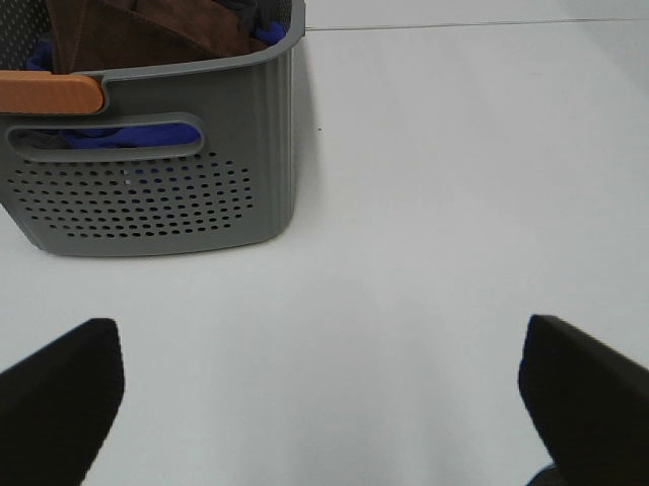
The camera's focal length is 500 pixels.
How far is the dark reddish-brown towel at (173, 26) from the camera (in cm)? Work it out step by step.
Physical size ≈ 18.0 cm
Endpoints: (53, 37), (241, 20)
Size in the image = √((241 − 53)² + (37 − 20)²) = 189 px
Distance = focal length × physical size ÷ size in the image = 500 × 18.0 ÷ 189 = 47.6 cm
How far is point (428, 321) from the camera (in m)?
0.401
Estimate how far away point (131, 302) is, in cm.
41.0
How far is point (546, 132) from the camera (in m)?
0.553
